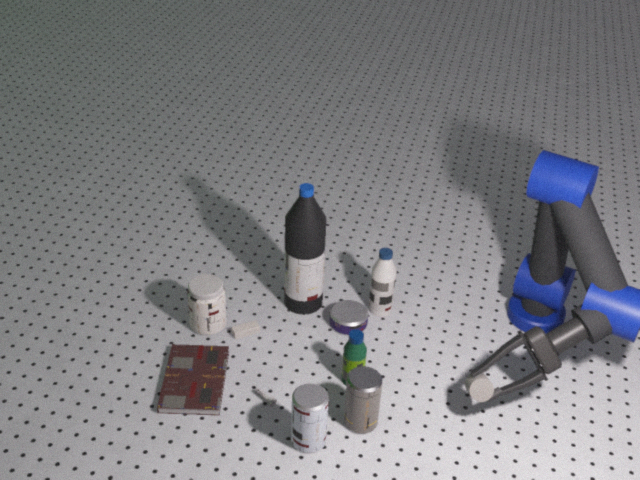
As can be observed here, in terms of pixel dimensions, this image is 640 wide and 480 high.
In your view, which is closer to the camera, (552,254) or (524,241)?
(552,254)

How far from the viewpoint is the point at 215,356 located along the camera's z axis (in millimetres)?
1642

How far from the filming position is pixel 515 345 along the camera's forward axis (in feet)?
4.802

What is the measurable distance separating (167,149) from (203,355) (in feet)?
2.917

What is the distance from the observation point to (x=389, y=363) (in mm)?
1665

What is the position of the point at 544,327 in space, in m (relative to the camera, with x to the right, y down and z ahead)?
(0.489, 0.191, 1.730)

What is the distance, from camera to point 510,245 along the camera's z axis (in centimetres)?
201.5

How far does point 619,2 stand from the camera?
137.74 inches

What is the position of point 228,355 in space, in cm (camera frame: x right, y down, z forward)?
(-19.2, 24.2, 166.6)

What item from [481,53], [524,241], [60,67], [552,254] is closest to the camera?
[552,254]

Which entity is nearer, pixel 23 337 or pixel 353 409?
pixel 353 409

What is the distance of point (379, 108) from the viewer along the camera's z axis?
2602 millimetres

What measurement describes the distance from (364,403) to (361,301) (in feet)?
1.307

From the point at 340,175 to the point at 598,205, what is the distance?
2.348 ft

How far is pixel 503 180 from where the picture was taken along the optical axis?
2.267 meters

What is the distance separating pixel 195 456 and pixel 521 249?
99.0cm

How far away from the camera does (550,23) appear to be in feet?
10.718
